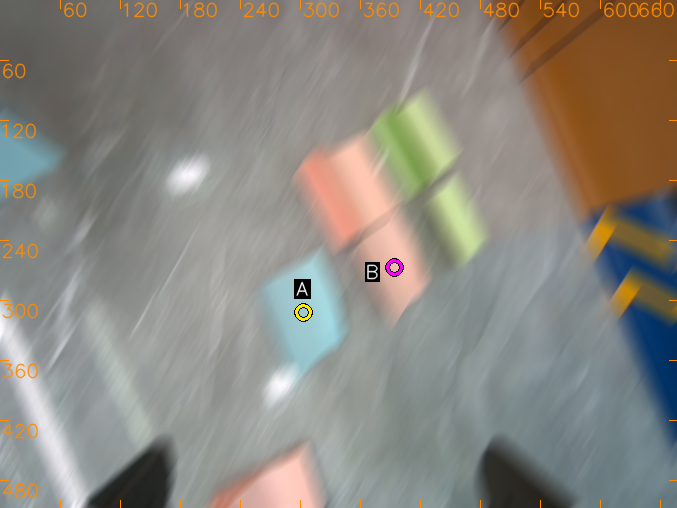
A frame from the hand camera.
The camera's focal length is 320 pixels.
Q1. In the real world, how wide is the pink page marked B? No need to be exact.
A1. About 2 inches

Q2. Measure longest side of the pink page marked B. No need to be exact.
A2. About 3 inches

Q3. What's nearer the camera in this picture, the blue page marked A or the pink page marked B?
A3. The blue page

